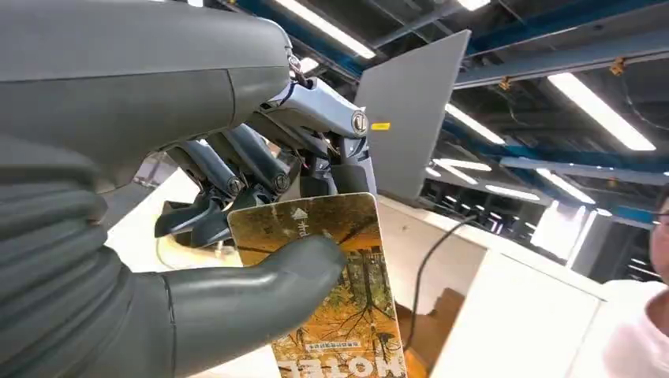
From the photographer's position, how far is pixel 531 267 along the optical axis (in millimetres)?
386

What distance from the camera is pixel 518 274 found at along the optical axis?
0.383 metres

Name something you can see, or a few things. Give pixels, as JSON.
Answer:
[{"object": "card", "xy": [331, 284]}]
